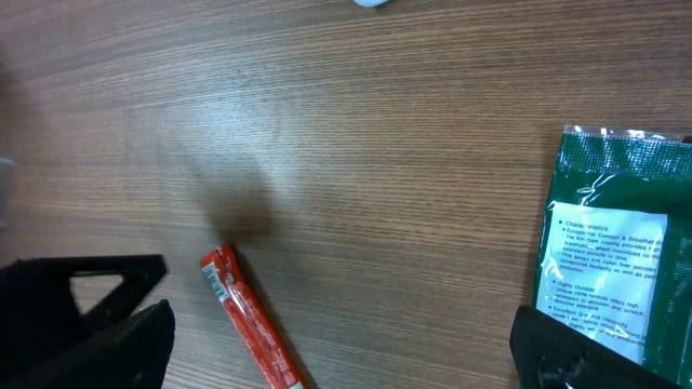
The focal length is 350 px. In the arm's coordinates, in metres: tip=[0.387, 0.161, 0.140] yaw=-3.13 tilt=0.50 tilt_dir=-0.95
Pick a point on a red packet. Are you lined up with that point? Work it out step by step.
Red packet: pixel (220, 263)
Going straight down, the gripper lands at: (409, 239)
Gap right in the picture ≈ -0.147 m
Gap up in the picture ≈ -0.026 m
Picture right, in the arm's axes = (cos(yaw), sin(yaw)) = (cos(-3.13), sin(-3.13)) = (-1.000, -0.012)
Picture up, in the arm's axes = (-sin(yaw), cos(yaw)) = (0.012, -1.000)
Move = gap right * picture right + gap up * picture up = -0.147 * (-1.000, -0.012) + (-0.026) * (0.012, -1.000) = (0.147, 0.028) m
Goal = tip + move = (0.387, 0.161) + (0.147, 0.028) = (0.534, 0.189) m
Length of the move = sqrt(0.147^2 + 0.028^2) = 0.150 m
Lined up (within 0.02 m)? 0.150 >= 0.02, so no
